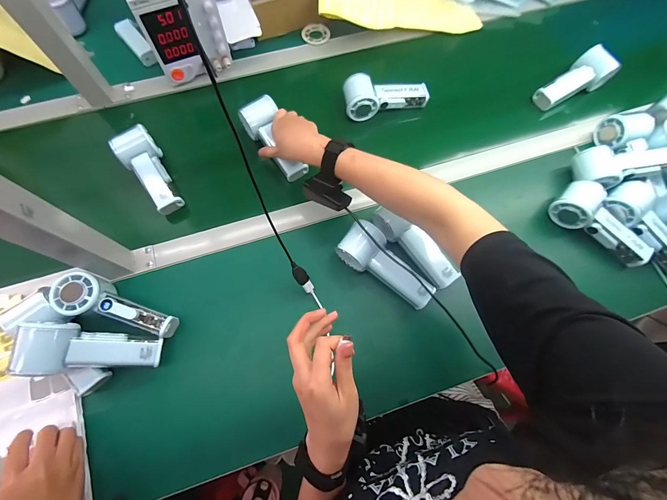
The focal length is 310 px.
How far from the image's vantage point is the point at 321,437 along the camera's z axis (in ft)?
0.993

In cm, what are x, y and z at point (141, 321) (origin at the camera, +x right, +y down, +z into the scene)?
(-25.9, 9.7, 40.4)

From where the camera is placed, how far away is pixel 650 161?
0.503 m

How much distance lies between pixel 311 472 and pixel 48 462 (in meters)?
0.293

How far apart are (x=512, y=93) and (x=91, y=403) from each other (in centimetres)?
119.3

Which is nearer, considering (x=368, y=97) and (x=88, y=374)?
(x=88, y=374)

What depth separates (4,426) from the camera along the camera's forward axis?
0.382m

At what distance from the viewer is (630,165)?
1.668 ft

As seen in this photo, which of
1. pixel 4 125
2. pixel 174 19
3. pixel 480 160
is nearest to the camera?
pixel 174 19

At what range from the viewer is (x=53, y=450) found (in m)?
0.338

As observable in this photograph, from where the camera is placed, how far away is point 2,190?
0.270 meters

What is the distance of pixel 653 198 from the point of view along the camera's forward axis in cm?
49.9

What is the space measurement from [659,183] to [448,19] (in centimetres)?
49.7

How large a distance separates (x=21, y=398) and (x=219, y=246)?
321 millimetres

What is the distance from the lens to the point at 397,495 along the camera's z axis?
28.0cm

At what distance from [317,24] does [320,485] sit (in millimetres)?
798

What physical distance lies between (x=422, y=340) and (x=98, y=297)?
1.493ft

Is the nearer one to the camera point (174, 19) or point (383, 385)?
point (383, 385)

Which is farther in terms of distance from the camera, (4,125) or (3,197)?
(4,125)

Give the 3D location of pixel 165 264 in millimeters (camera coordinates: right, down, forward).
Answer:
(-261, 24, 470)

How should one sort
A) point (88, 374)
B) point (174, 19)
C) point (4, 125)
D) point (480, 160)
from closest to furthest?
point (88, 374) < point (174, 19) < point (4, 125) < point (480, 160)

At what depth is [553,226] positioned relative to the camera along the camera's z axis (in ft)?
1.737

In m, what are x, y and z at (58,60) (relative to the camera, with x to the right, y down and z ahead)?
(-0.434, -0.298, 0.477)
